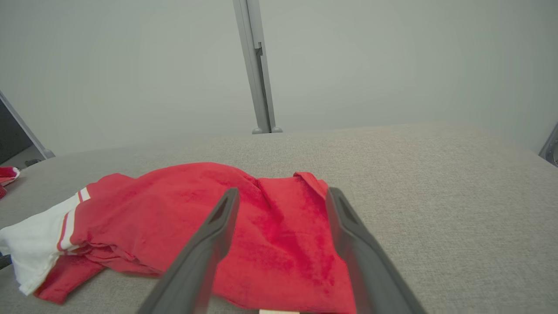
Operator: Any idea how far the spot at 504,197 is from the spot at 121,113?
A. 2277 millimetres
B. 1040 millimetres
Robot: B
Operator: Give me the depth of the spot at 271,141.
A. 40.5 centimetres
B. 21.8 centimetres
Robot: A
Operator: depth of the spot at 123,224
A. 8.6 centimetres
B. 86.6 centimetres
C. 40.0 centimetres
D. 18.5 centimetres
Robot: D
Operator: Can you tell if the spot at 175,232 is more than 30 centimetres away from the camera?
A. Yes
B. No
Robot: B
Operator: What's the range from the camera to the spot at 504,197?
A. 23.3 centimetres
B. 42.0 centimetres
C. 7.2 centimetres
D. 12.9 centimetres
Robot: A
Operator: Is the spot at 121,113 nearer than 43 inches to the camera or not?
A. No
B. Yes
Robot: B
